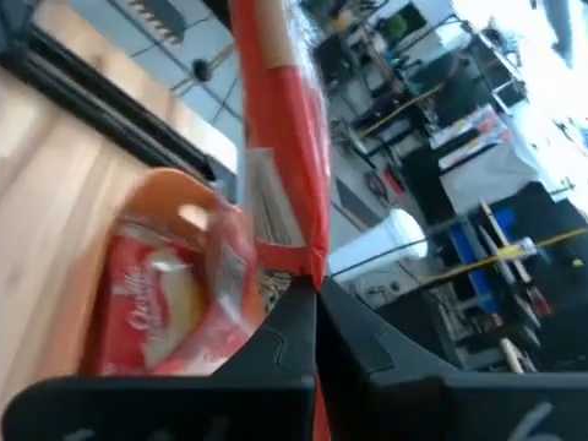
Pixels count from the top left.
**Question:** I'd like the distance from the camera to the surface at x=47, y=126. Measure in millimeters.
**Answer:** The z-distance from the camera to the surface at x=47, y=126 is 393mm.

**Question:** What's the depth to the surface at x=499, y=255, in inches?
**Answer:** The camera sees the surface at x=499, y=255 at a depth of 100.2in.

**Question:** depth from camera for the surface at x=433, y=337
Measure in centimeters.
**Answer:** Looking through the camera, the surface at x=433, y=337 is about 212.3cm away.

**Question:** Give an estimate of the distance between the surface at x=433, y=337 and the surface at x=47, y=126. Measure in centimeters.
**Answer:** The straight-line distance between the surface at x=433, y=337 and the surface at x=47, y=126 is 211.8cm.

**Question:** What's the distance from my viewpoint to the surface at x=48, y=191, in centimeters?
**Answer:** The range from the camera to the surface at x=48, y=191 is 35.9cm.

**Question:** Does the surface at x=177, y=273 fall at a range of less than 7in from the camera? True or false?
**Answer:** false

